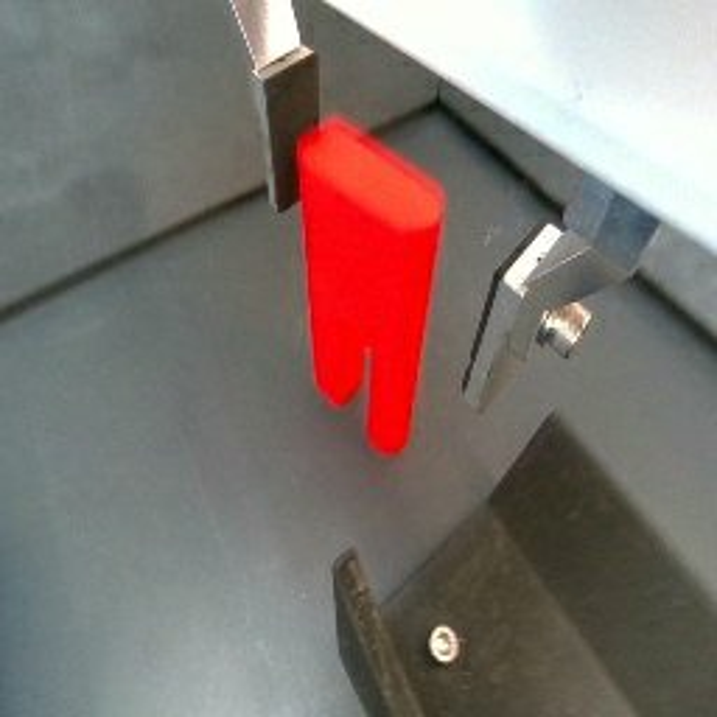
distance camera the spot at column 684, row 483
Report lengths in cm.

20.1cm.

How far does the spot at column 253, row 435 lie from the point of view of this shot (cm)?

21.1cm.

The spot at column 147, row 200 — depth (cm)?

26.4cm.

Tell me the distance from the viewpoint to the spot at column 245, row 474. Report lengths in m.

0.202m.

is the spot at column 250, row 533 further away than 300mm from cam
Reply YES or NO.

NO.

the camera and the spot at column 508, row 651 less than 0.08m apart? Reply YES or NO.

NO.

